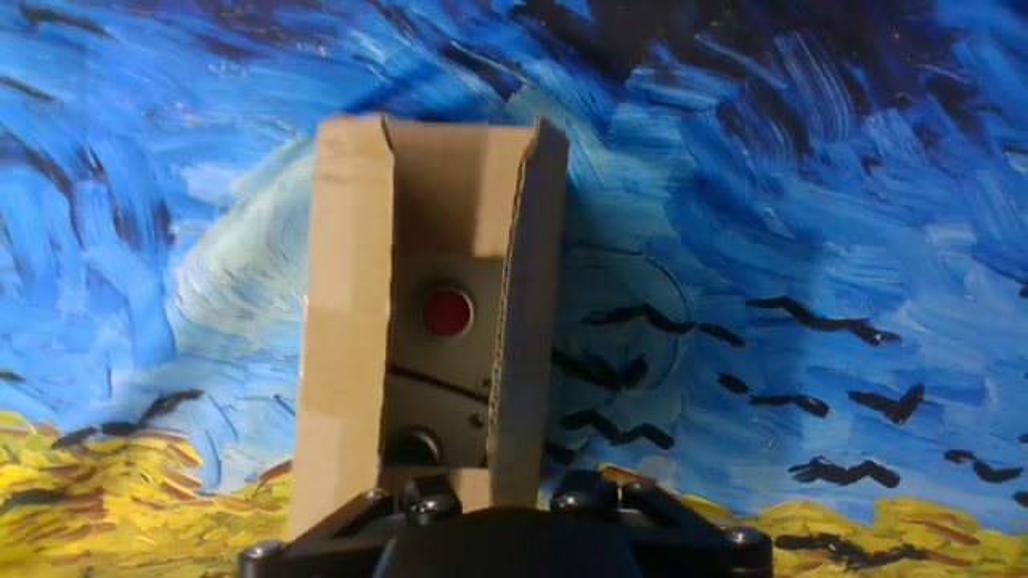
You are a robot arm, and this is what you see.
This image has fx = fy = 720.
<question>Teleop here, how wide is the red button at pixel 447,305 so I can set the jaws, in cm?</question>
<answer>2.4</answer>
<question>Report the depth value at the red button at pixel 447,305. (in cm)</question>
<answer>36.1</answer>
